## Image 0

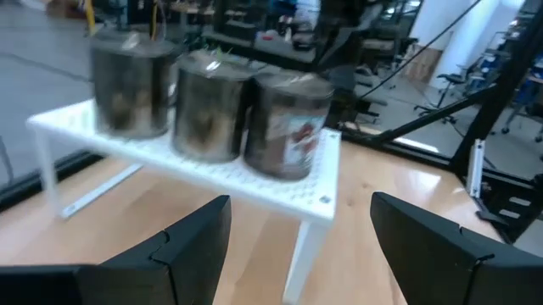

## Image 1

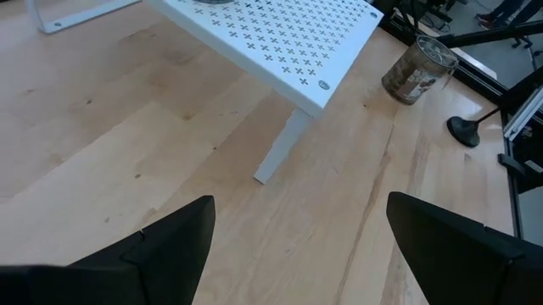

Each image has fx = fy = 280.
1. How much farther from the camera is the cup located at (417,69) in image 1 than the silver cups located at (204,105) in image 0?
20.2 centimetres
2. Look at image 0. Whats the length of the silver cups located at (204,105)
10.7 centimetres
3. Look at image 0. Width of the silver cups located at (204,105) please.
6.5 centimetres
